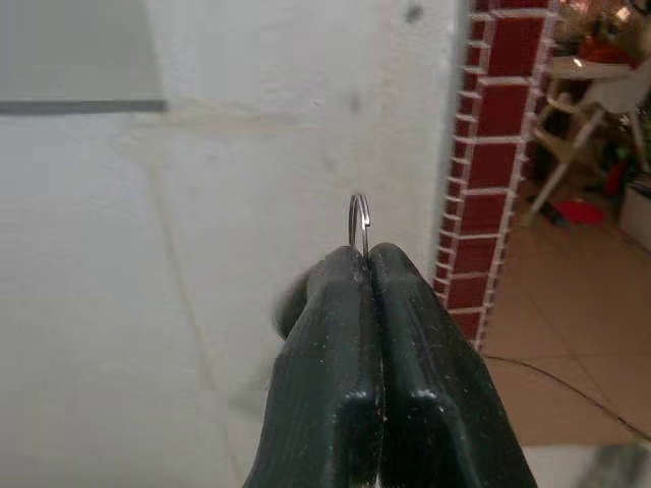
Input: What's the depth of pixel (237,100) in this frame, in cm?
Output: 40.5 cm.
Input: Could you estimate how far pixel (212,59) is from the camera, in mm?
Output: 386 mm.
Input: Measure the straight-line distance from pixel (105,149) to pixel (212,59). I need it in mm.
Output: 149 mm.
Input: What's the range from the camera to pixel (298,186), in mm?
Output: 450 mm.
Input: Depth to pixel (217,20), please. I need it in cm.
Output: 37.1 cm.
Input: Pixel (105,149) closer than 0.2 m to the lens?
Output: Nope.
